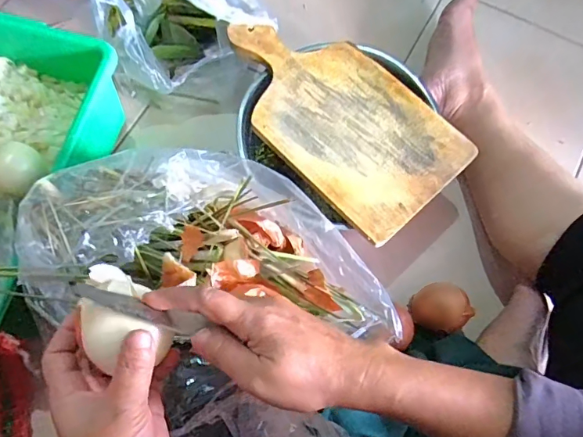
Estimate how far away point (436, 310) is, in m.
0.512
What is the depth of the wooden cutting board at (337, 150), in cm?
54.4
